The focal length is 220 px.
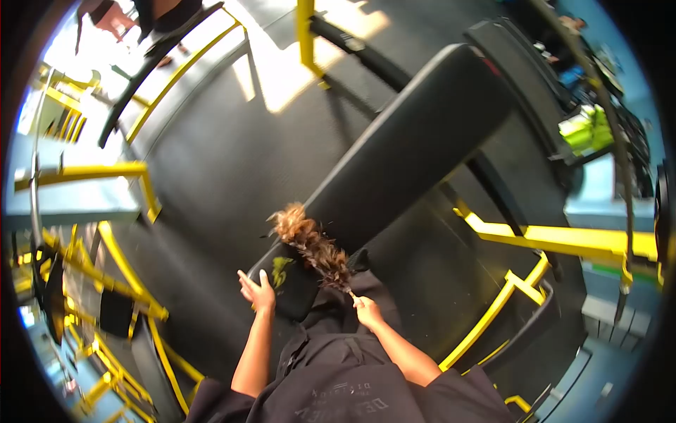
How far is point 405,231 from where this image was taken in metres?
1.261

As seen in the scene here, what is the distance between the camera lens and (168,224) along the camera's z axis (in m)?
1.133

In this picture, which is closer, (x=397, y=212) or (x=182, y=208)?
(x=397, y=212)

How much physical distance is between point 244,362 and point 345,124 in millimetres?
1202

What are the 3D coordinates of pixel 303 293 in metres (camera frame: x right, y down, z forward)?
(-0.120, 0.266, 0.686)

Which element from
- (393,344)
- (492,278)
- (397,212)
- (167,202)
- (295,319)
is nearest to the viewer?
(393,344)

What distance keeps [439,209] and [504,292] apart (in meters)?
0.950

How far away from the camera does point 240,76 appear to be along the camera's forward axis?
113.1 cm

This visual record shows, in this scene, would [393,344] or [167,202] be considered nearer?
[393,344]

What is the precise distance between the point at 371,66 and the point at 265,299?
765 mm

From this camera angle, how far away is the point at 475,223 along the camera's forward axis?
989 mm

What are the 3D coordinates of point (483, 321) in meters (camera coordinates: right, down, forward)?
(1.143, 0.857, 1.291)

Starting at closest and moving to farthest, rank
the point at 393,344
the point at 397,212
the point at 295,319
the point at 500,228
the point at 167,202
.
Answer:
the point at 393,344 < the point at 295,319 < the point at 397,212 < the point at 500,228 < the point at 167,202

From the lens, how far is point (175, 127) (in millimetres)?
1033

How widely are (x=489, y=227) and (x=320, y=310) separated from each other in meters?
0.912

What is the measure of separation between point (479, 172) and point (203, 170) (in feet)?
4.621

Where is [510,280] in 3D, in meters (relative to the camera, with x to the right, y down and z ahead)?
(1.433, 0.553, 1.333)

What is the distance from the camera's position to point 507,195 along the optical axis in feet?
1.890

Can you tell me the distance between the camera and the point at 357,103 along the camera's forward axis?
98.9cm

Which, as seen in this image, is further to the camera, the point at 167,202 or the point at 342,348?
the point at 167,202

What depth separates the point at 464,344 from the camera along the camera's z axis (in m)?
1.273

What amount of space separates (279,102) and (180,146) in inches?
28.74

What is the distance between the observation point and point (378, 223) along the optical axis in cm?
72.9
